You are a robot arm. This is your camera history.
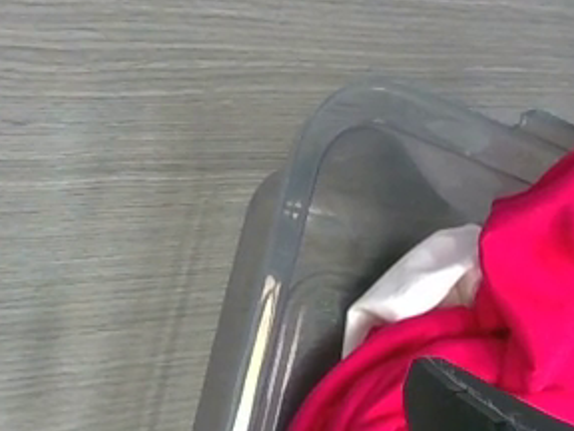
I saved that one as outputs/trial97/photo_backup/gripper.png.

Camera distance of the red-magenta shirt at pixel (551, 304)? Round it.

34 cm.

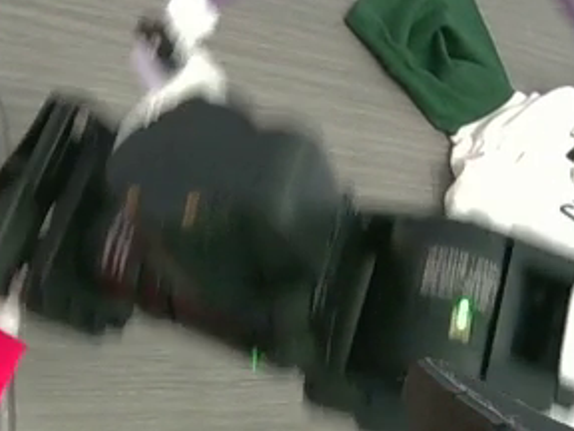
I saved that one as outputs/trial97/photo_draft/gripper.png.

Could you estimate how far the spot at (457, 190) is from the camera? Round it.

72 cm.

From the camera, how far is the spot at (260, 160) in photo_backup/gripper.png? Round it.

36 cm.

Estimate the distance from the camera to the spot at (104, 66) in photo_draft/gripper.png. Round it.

56 cm.

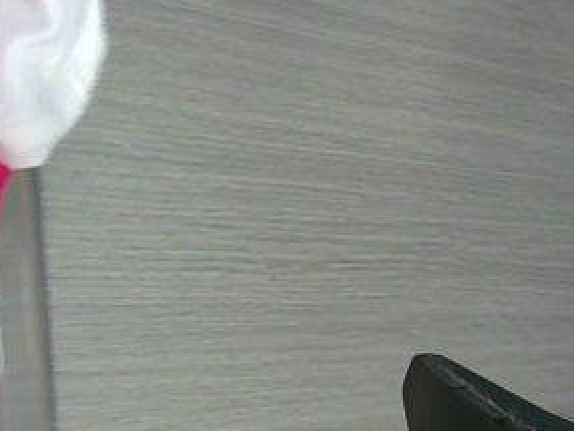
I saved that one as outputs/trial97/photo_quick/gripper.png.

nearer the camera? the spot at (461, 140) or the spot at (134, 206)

The spot at (134, 206).

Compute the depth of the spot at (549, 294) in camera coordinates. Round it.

47 cm.

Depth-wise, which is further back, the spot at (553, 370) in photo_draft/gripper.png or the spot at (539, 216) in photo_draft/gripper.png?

The spot at (539, 216) in photo_draft/gripper.png.

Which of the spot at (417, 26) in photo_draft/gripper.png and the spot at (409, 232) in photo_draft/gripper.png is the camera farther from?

The spot at (417, 26) in photo_draft/gripper.png.

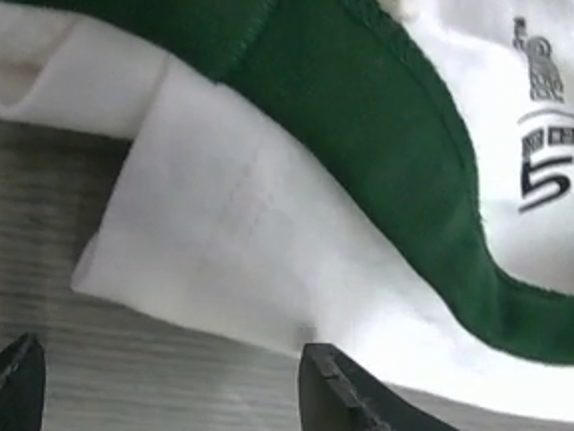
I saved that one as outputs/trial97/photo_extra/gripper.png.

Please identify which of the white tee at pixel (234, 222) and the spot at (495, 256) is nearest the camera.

The white tee at pixel (234, 222).

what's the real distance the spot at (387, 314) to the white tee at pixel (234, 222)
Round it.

4 cm.

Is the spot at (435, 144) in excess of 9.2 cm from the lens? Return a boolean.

True

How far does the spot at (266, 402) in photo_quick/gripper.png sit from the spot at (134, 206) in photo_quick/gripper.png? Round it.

12 cm.

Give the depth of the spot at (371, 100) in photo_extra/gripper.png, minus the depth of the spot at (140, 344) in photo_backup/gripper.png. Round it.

-20 cm.

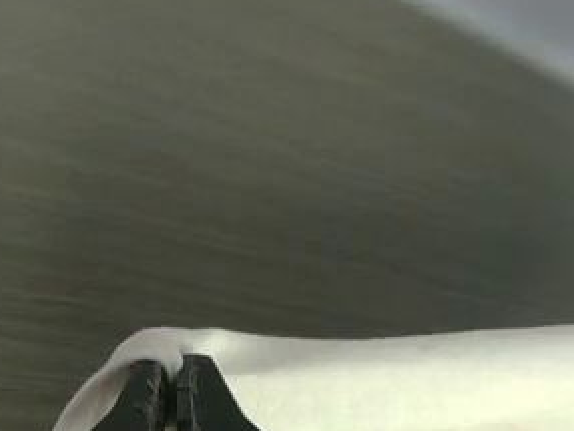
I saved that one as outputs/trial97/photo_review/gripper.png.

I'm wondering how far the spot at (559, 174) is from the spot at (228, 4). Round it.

32 cm.

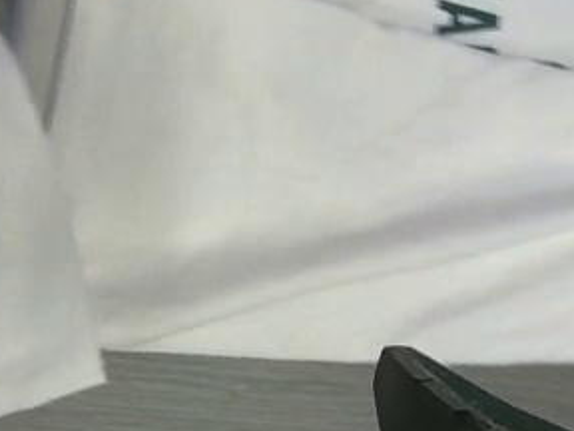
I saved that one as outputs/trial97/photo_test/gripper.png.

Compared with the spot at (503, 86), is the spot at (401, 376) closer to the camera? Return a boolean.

True

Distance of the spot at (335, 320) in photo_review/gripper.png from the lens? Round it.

51 cm.

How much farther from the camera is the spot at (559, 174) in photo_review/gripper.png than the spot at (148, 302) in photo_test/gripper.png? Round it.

34 cm.

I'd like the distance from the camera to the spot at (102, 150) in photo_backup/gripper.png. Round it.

33 cm.

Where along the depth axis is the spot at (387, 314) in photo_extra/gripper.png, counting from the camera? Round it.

15 cm.

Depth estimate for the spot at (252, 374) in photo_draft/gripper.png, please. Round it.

57 cm.

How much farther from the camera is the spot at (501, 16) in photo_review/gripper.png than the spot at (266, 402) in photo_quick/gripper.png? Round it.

25 cm.

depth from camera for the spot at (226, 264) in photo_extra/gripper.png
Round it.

14 cm.

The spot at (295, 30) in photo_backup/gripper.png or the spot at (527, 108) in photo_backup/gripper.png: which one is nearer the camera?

The spot at (295, 30) in photo_backup/gripper.png.

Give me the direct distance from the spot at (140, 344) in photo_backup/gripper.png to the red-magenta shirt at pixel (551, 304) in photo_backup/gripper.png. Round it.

17 cm.

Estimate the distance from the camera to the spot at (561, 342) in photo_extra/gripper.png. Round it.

15 cm.

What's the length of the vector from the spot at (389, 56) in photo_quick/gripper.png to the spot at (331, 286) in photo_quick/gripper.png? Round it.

11 cm.

